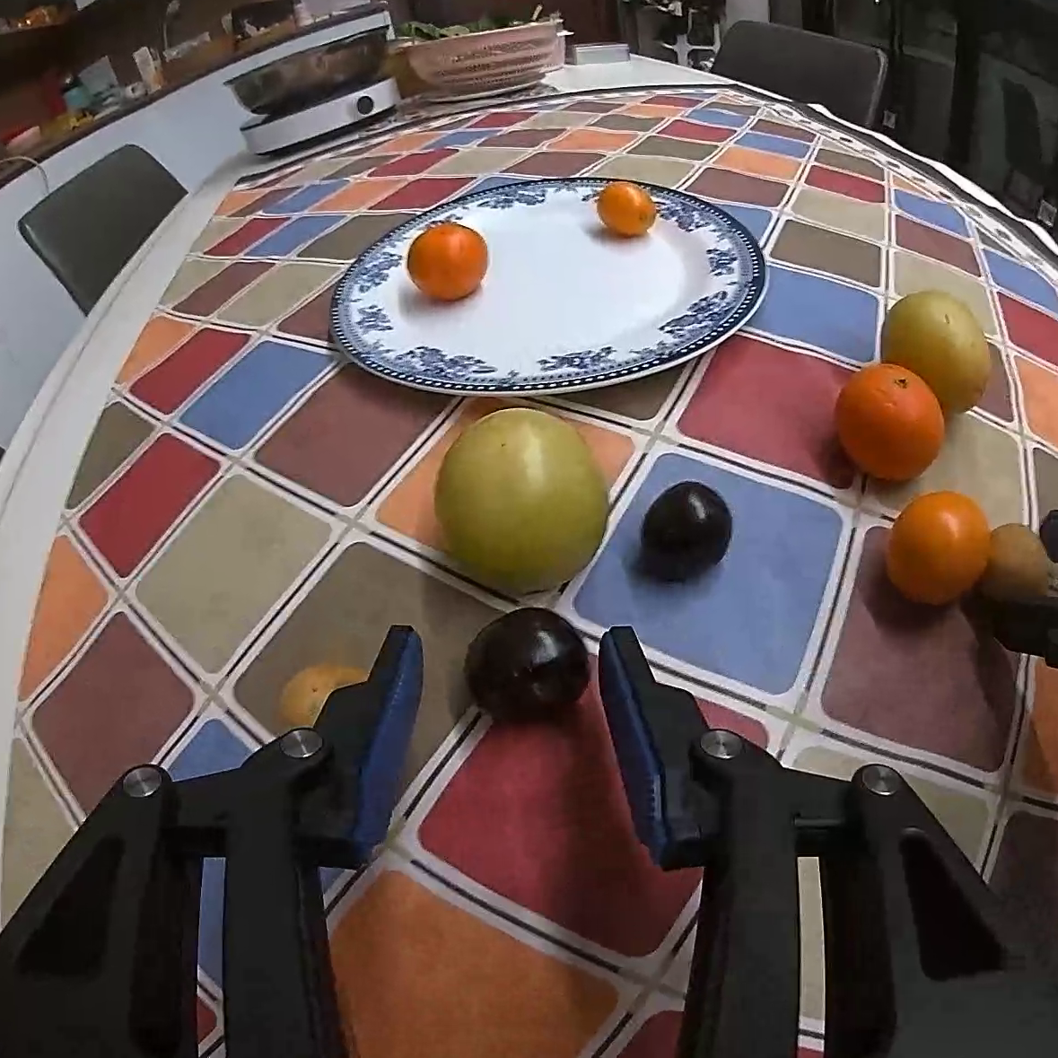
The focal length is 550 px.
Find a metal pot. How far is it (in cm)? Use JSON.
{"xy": [289, 83], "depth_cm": 55.3}
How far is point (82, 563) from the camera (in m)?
0.20
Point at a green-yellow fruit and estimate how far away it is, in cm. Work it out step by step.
Pixel: (523, 509)
Edge pixels: (494, 413), (548, 587)
Apparent size = sqrt((548 - 494)^2 + (587 - 413)^2) = 182 px
True size ≈ 4.8 cm
Distance = focal length * true size / apparent size = 550 * 4.8 / 182 = 14.5 cm
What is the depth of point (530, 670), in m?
0.12
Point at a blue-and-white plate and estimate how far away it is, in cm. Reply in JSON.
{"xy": [572, 306], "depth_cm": 23.9}
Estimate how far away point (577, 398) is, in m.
0.20
